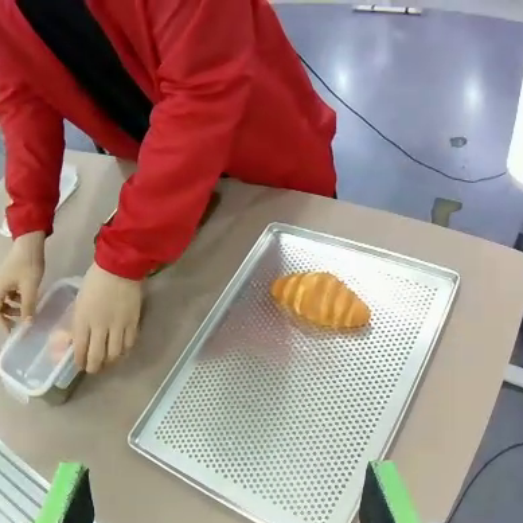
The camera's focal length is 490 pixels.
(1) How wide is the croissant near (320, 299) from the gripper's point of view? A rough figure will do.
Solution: Maybe 67 mm.
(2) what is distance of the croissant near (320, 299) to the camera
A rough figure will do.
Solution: That's 618 mm.
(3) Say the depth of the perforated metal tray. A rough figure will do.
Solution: It's 605 mm away.
